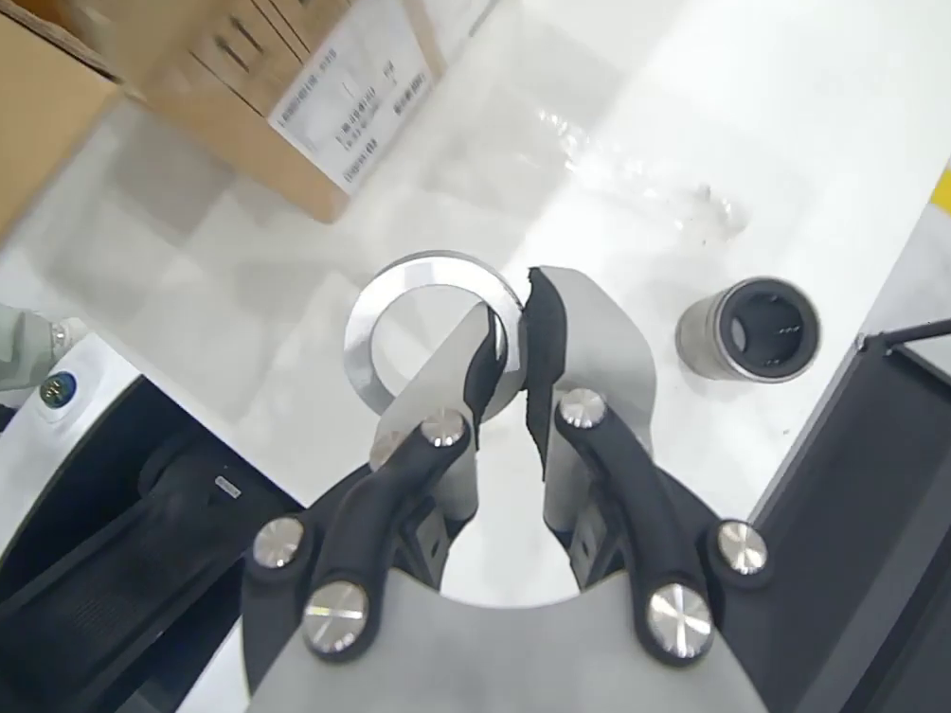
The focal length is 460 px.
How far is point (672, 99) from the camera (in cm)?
29.9
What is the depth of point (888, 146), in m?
0.28
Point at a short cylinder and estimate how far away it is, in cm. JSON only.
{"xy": [748, 331], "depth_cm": 24.9}
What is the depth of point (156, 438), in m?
0.64
